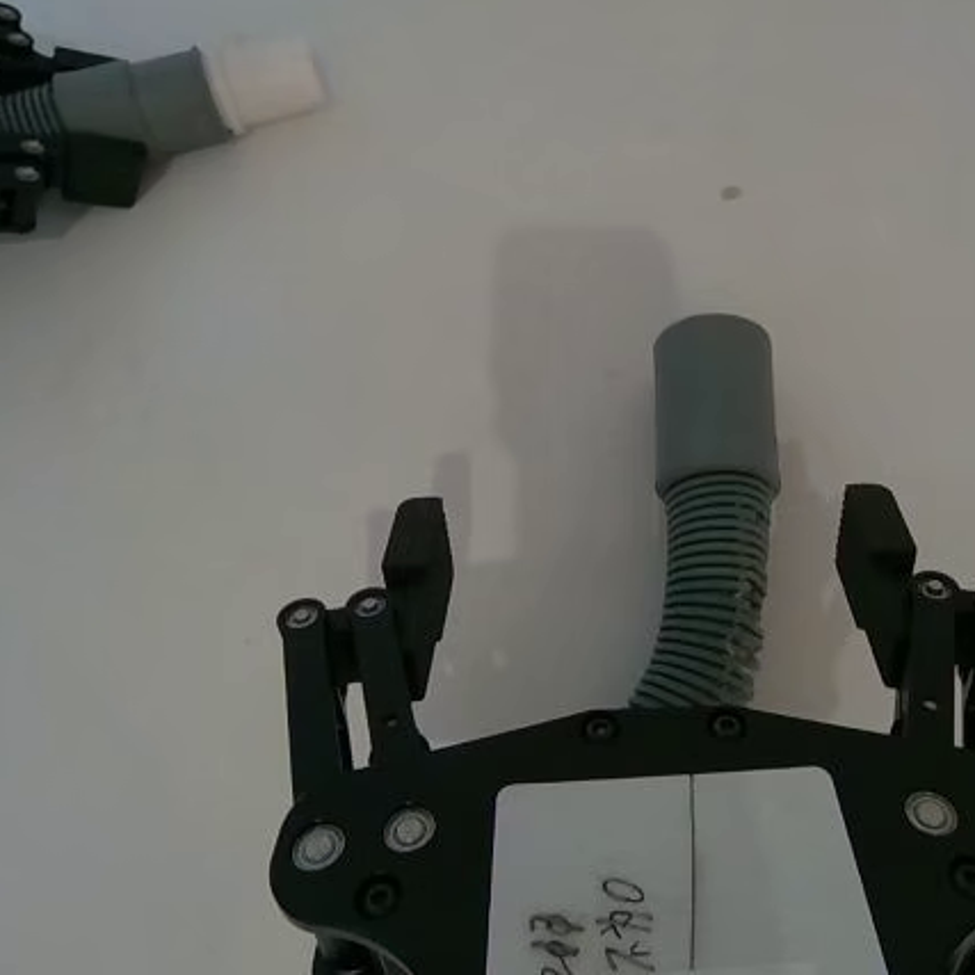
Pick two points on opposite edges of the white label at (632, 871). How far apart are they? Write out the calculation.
True size ≈ 4.1 cm
Opposite edges: (494, 871), (857, 871)
Apparent size = 857 - 494 = 363 px
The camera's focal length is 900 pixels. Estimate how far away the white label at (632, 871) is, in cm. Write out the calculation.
Depth = focal length * true size / apparent size = 900 * 4.1 / 363 = 10.2 cm
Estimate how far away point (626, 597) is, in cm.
22.1
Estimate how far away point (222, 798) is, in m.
0.197
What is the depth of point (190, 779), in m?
0.199
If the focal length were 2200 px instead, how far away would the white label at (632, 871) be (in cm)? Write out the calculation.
Depth = focal length * true size / apparent size = 2200 * 4.1 / 363 = 24.8 cm
